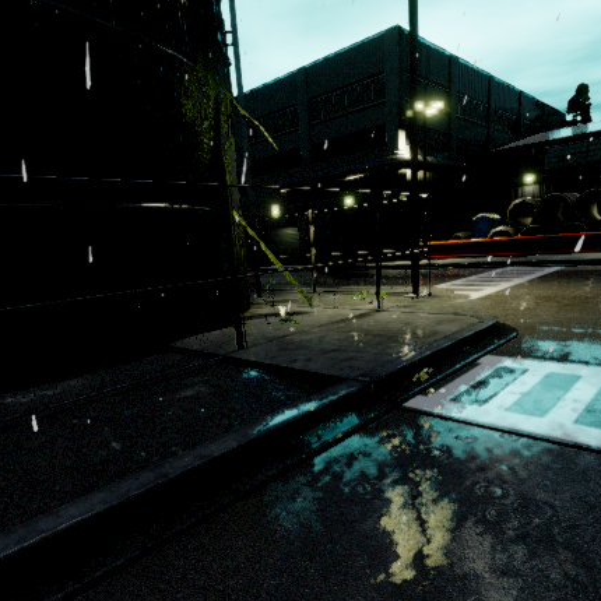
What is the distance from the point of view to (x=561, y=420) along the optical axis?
194 inches

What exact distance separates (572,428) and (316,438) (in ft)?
8.90

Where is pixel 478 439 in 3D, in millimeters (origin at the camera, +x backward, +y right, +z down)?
(-4574, 1856, 1469)

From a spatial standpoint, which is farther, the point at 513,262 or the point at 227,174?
the point at 513,262

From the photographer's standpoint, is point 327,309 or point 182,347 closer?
point 182,347

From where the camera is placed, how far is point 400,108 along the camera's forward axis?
1280 inches

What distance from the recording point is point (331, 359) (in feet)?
23.5

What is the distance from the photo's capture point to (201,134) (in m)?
10.9

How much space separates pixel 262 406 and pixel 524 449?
3354 mm

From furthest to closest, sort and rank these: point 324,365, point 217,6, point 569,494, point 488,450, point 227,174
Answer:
point 217,6 > point 227,174 > point 324,365 > point 488,450 > point 569,494

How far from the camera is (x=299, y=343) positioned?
854cm

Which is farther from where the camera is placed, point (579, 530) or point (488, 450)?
point (488, 450)

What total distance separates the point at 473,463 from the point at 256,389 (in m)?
3.43

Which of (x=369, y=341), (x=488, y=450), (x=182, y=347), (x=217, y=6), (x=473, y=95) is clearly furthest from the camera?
(x=473, y=95)

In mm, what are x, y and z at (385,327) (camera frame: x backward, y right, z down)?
(-9419, 1761, 623)

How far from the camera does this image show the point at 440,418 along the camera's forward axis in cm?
526

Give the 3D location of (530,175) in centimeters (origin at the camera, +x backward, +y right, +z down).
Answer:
(-3614, 1745, -921)

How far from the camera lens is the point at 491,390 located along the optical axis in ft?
19.7

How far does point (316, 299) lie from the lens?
630 inches

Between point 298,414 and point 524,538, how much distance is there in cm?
247

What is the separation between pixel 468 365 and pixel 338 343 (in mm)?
2292

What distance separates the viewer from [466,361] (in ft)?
23.7

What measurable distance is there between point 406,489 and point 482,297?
471 inches
